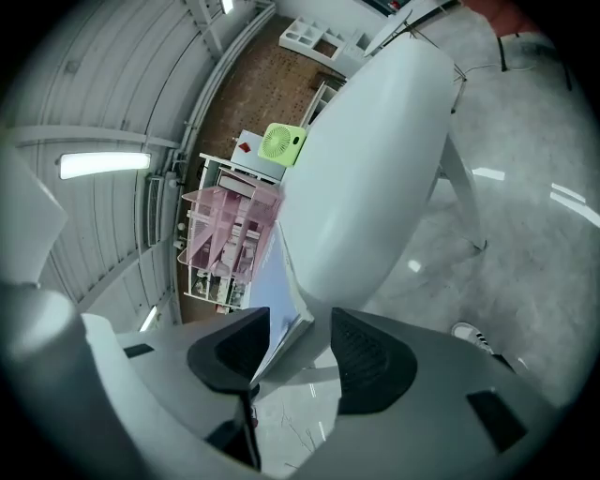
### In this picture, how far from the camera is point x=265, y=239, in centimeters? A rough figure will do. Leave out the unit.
43

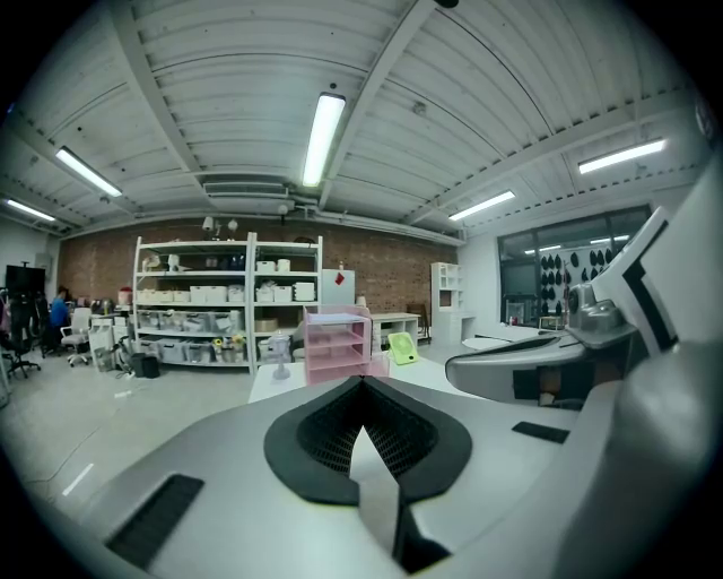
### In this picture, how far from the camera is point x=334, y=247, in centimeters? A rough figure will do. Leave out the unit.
321

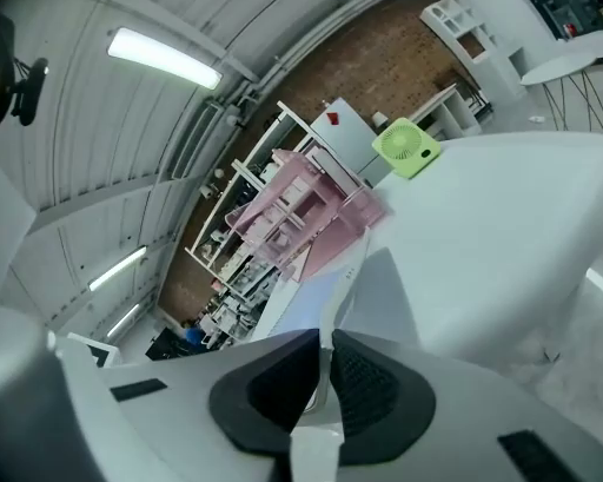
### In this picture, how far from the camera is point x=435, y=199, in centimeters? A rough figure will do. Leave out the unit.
25

